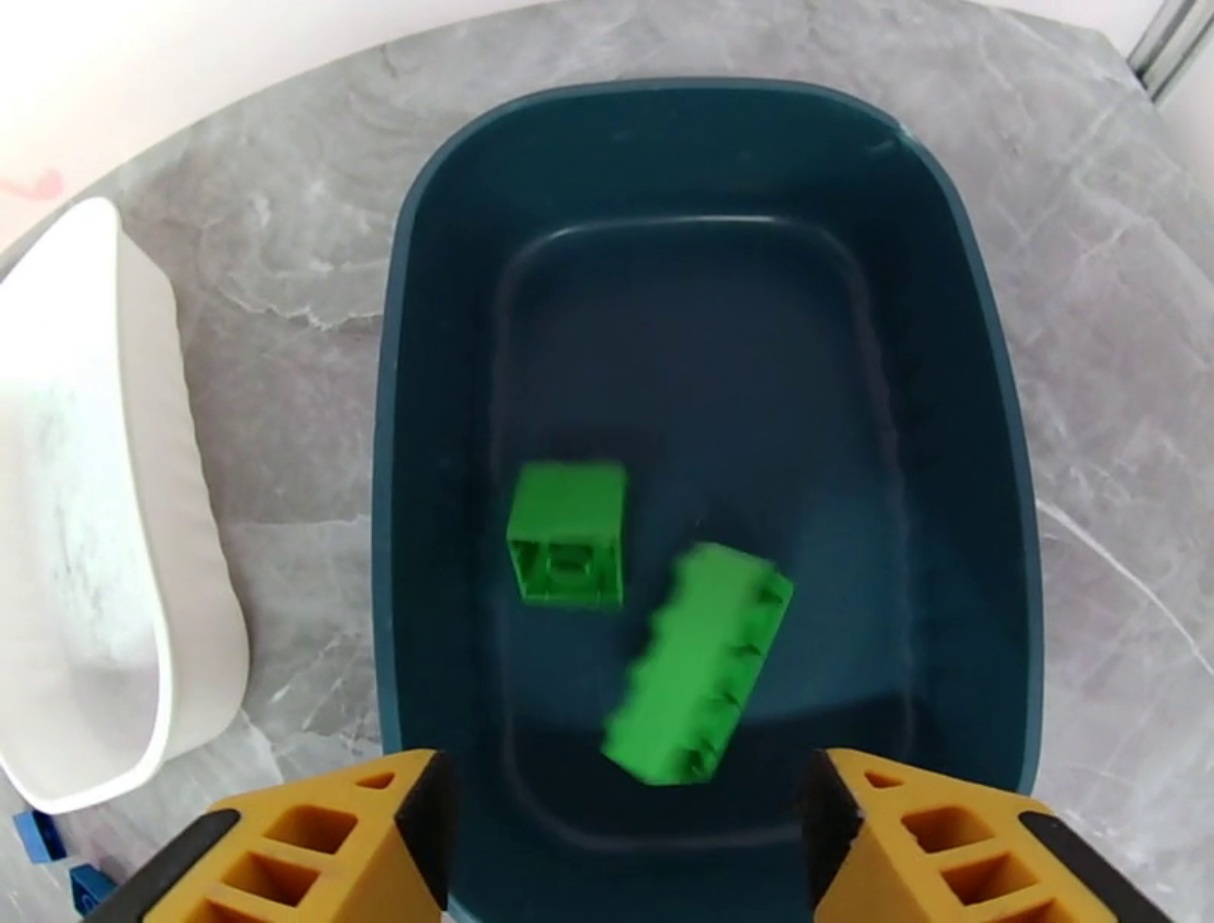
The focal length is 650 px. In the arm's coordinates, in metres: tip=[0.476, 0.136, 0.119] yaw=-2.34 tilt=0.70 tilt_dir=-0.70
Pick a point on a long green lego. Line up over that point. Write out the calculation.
Long green lego: pixel (698, 664)
Where the gripper would land: (647, 710)
Error right in the image ≈ 0.014 m
Error up in the image ≈ 0.013 m
Image right, in the arm's axes = (cos(yaw), sin(yaw)) = (cos(-2.34), sin(-2.34)) = (-0.696, -0.718)
Image up, in the arm's axes = (-sin(yaw), cos(yaw)) = (0.718, -0.696)
Move = error right × image right + error up × image up = 0.014 × (-0.696, -0.718) + 0.013 × (0.718, -0.696) = (0.000, -0.019) m
Target = tip + move = (0.476, 0.136) + (0.000, -0.019) = (0.476, 0.117) m
Length of the move = √(0.000² + (-0.019)²) = 0.019 m
Already lined up (within 0.02 m)? 0.019 < 0.02, so yes
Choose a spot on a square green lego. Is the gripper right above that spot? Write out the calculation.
Square green lego: pixel (569, 535)
Where the gripper would land: (647, 710)
Error right in the image ≈ -0.020 m
Error up in the image ≈ 0.048 m
Image right, in the arm's axes = (cos(yaw), sin(yaw)) = (cos(-2.34), sin(-2.34)) = (-0.696, -0.718)
Image up, in the arm's axes = (-sin(yaw), cos(yaw)) = (0.718, -0.696)
Move = error right × image right + error up × image up = -0.020 × (-0.696, -0.718) + 0.048 × (0.718, -0.696) = (0.048, -0.019) m
Target = tip + move = (0.476, 0.136) + (0.048, -0.019) = (0.524, 0.117) m
Length of the move = √(0.048² + (-0.019)²) = 0.052 m
Lined up (within 0.02 m)? 0.052 ≥ 0.02, so no
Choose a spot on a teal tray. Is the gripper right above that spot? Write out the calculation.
Teal tray: pixel (456, 381)
Where the gripper would land: (647, 710)
Error right in the image ≈ -0.056 m
Error up in the image ≈ 0.094 m
Image right, in the arm's axes = (cos(yaw), sin(yaw)) = (cos(-2.34), sin(-2.34)) = (-0.696, -0.718)
Image up, in the arm's axes = (-sin(yaw), cos(yaw)) = (0.718, -0.696)
Move = error right × image right + error up × image up = -0.056 × (-0.696, -0.718) + 0.094 × (0.718, -0.696) = (0.106, -0.025) m
Target = tip + move = (0.476, 0.136) + (0.106, -0.025) = (0.582, 0.111) m
Length of the move = √(0.106² + (-0.025)²) = 0.109 m
Lined up (within 0.02 m)? 0.109 ≥ 0.02, so no
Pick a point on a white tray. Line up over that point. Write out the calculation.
White tray: pixel (106, 579)
Where the gripper would land: (647, 710)
Error right in the image ≈ -0.241 m
Error up in the image ≈ 0.024 m
Image right, in the arm's axes = (cos(yaw), sin(yaw)) = (cos(-2.34), sin(-2.34)) = (-0.696, -0.718)
Image up, in the arm's axes = (-sin(yaw), cos(yaw)) = (0.718, -0.696)
Move = error right × image right + error up × image up = -0.241 × (-0.696, -0.718) + 0.024 × (0.718, -0.696) = (0.185, 0.156) m
Target = tip + move = (0.476, 0.136) + (0.185, 0.156) = (0.661, 0.292) m
Length of the move = √(0.185² + 0.156²) = 0.242 m
Already lined up (within 0.02 m)? 0.242 ≥ 0.02, so no
